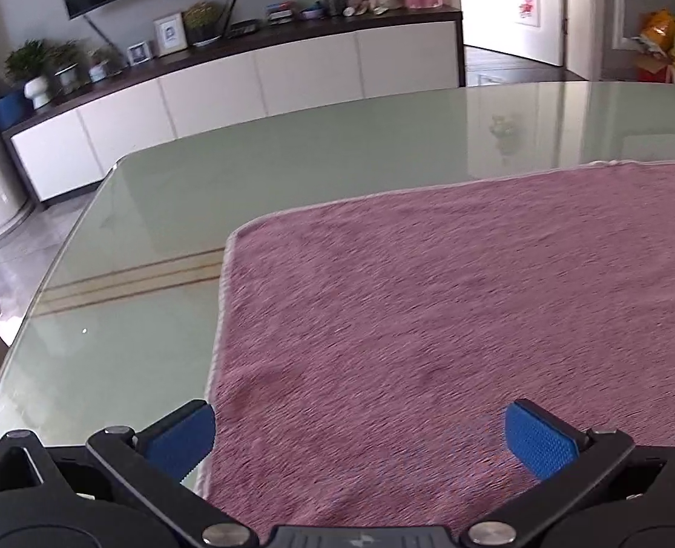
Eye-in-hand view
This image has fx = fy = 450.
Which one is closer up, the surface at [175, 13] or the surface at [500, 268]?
Looking at the surface at [175, 13] and the surface at [500, 268], the camera sits closer to the surface at [500, 268].
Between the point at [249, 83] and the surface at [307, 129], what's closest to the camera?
When the point at [249, 83] and the surface at [307, 129] are compared by distance to the camera, the closer is the surface at [307, 129].
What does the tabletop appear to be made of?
It looks like smooth, glossy glass.
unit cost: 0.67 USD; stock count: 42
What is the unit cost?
0.67 USD
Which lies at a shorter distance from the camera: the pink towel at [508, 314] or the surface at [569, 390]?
Of the pink towel at [508, 314] and the surface at [569, 390], the camera is closer to the surface at [569, 390].
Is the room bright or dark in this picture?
The room is fairly bright, with light reflecting off the shiny surface.
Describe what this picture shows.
A gripper with blue pads is held over a pink cloth on a shiny pale green table, with a long low cabinet holding plants and frames in the background.
